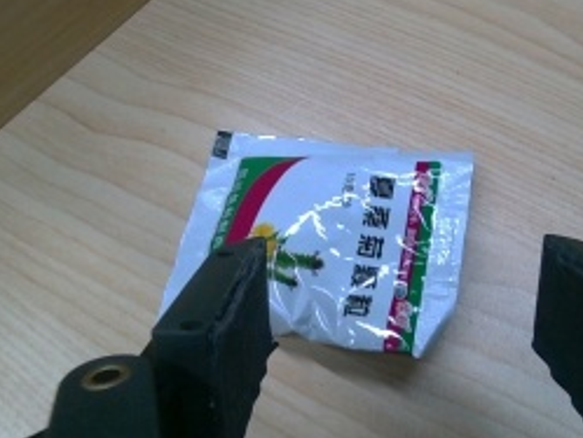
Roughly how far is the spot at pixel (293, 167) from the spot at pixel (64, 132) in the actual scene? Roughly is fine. Roughly 0.09m
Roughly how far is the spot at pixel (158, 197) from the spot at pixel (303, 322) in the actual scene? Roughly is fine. Roughly 0.07m
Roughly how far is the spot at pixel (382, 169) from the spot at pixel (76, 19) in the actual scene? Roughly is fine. Roughly 0.13m
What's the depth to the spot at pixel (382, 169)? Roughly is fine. Roughly 0.15m
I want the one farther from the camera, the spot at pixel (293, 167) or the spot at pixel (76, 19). The spot at pixel (76, 19)
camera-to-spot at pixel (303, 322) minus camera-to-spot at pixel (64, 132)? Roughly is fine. Roughly -0.06m
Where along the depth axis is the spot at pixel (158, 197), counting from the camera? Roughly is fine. Roughly 0.17m
